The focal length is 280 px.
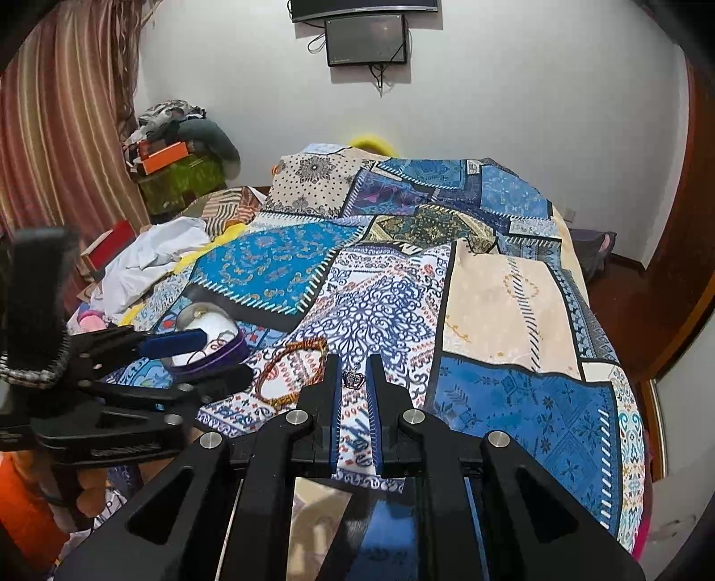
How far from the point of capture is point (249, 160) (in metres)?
1.58

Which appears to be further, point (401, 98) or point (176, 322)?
point (401, 98)

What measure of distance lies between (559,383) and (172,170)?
1.76m

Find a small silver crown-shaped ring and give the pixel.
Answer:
(353, 380)

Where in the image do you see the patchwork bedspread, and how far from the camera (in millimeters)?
(513,304), 286 millimeters

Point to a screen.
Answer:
(367, 38)

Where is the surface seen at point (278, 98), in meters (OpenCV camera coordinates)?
(-0.399, -1.136, 1.254)

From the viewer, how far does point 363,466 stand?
14.8cm

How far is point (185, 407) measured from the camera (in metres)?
0.11

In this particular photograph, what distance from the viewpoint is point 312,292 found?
352mm

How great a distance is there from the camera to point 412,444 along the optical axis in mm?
71

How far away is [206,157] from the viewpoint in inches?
56.10

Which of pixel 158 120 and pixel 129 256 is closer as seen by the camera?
pixel 129 256

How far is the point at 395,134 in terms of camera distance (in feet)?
4.19

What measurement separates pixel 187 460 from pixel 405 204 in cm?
70.1

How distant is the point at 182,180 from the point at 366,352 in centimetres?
162.4

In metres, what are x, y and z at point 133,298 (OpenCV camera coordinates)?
(-0.616, 0.008, 0.617)

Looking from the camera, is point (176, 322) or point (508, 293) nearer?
point (176, 322)

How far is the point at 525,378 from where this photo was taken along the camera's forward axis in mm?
201

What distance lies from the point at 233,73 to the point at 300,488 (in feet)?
6.28
